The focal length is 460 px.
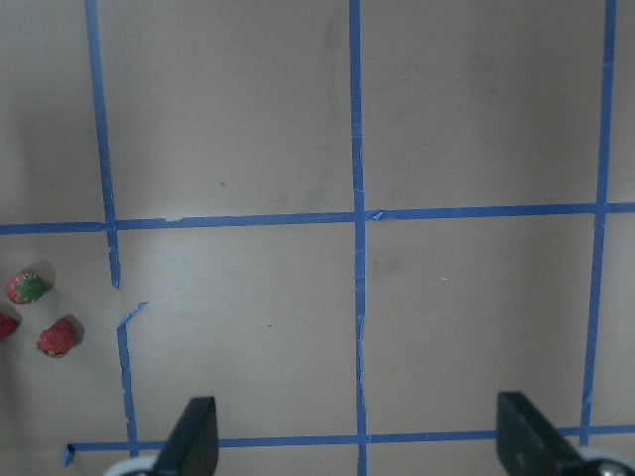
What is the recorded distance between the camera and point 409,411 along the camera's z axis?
0.482 meters

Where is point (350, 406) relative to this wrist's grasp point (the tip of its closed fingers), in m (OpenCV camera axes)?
(0.021, 0.116, 0.321)

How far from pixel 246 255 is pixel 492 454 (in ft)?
1.104

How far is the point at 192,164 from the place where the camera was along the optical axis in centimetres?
44.3

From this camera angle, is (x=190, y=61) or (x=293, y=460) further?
(x=293, y=460)

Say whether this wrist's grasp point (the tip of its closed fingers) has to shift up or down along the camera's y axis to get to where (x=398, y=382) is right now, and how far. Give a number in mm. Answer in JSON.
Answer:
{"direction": "down", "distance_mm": 90}

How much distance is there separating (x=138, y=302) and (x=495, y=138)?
15.22 inches

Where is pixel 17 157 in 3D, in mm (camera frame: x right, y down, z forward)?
(-291, -80, 442)

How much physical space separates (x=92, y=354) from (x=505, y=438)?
445mm

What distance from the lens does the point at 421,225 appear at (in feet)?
1.484

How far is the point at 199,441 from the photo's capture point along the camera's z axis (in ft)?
0.413

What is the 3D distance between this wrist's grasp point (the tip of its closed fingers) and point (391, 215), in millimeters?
307

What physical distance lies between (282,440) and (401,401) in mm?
133

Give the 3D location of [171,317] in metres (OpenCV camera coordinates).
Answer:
(-0.150, 0.079, 0.467)

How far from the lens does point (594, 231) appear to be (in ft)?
1.487

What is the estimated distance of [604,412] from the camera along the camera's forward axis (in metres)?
0.483

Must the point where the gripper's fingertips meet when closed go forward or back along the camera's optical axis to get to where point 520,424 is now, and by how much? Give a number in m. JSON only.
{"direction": "back", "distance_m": 0.032}

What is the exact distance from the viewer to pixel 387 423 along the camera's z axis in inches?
19.08

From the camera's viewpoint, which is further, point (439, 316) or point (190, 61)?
point (439, 316)

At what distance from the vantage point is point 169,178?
0.446 meters

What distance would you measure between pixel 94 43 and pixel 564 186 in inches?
18.34

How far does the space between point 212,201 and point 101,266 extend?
0.427ft

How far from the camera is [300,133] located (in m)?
0.439

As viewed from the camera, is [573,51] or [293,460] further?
[293,460]

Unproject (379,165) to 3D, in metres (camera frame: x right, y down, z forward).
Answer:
(0.058, -0.072, 0.443)
